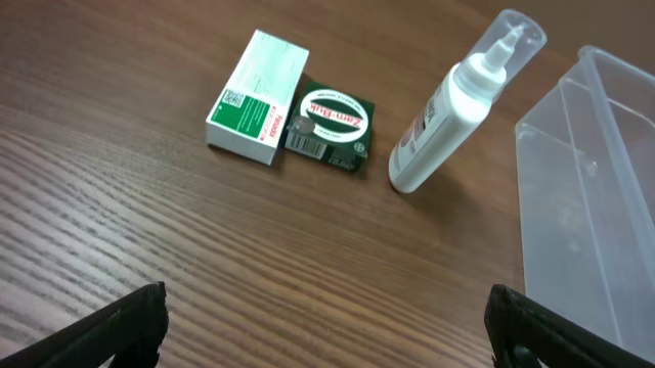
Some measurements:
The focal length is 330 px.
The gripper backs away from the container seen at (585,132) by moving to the left.
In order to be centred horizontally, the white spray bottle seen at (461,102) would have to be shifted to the left.
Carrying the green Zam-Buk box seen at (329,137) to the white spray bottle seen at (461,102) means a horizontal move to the right in the frame.
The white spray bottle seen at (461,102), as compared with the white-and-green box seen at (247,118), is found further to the right in the image.
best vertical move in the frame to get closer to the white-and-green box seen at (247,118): up
